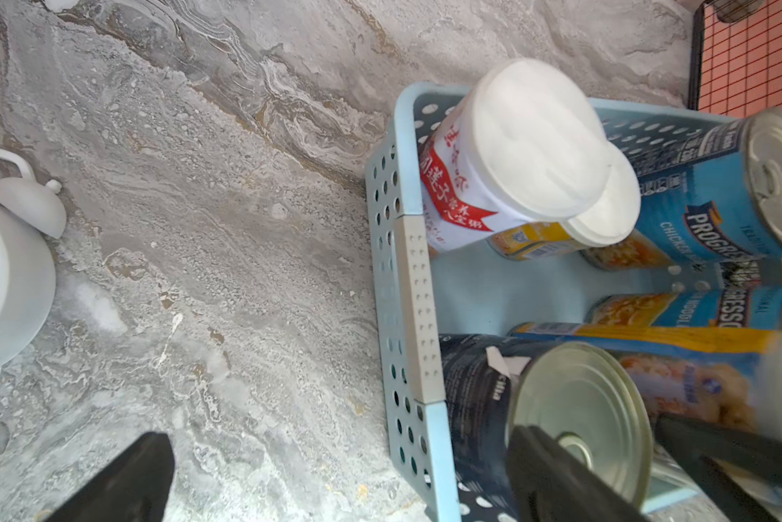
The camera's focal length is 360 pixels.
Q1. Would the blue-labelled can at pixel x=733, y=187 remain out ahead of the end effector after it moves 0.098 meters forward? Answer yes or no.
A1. Yes.

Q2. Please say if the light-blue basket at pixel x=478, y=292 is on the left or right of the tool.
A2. Right.

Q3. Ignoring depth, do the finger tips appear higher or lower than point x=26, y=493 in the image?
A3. Higher.

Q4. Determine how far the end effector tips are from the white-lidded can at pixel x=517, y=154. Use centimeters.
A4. Approximately 11.3 centimeters.

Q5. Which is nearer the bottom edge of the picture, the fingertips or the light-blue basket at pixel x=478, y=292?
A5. The fingertips.

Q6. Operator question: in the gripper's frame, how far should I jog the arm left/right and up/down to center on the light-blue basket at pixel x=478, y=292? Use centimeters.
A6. 10.1 centimeters right, 6.5 centimeters down.

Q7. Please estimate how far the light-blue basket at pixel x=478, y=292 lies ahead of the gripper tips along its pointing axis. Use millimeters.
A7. Approximately 154 millimeters.

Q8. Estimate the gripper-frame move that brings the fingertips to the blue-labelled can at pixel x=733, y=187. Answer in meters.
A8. 0.219 meters right, 0.021 meters up, 0.127 meters forward.

